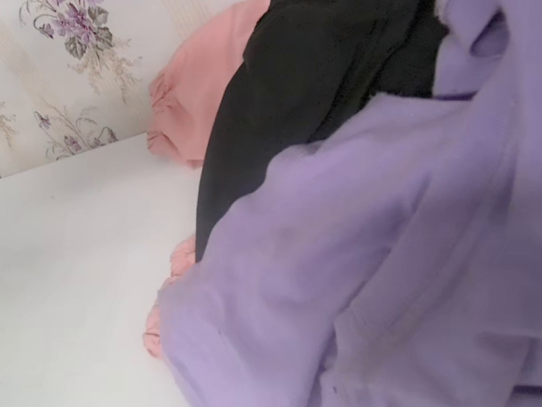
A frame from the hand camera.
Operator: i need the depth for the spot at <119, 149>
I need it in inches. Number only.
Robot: 19.1
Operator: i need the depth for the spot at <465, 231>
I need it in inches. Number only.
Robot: 7.7
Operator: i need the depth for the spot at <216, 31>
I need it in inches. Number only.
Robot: 15.5
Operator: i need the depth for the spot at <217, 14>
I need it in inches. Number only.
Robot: 16.5
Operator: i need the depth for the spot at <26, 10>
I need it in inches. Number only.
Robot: 16.8
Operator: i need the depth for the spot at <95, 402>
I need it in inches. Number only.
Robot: 12.7
